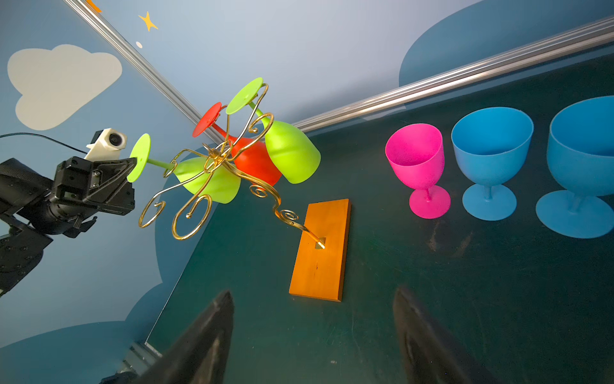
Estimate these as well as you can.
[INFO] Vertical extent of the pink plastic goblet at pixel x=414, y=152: 15.9 cm
